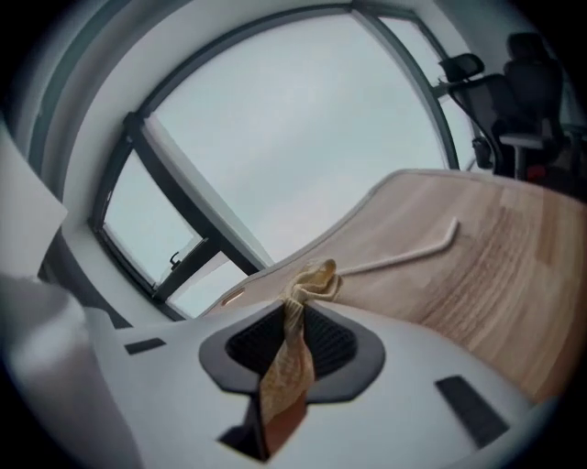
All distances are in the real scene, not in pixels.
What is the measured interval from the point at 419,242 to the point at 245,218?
27.94 inches

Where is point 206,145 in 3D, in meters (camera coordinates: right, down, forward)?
(-0.430, -0.434, 0.553)

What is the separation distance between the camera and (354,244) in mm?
267

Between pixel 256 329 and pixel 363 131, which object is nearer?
pixel 256 329

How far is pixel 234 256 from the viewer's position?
663mm

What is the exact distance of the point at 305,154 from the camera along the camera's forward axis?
631 mm

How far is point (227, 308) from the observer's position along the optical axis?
36.9 cm

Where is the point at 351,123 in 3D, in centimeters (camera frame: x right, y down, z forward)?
(31.3, -58.5, 59.1)

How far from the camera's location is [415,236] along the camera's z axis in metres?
0.181

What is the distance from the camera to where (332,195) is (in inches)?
28.32

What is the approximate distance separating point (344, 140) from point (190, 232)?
1001mm

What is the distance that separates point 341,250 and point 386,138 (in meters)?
0.827

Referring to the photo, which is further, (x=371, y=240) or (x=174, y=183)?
(x=174, y=183)

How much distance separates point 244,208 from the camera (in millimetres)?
691

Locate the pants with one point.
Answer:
[307, 279]

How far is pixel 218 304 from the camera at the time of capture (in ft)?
1.395

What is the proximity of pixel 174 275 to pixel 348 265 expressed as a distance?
102.7 centimetres

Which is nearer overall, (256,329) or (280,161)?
(256,329)
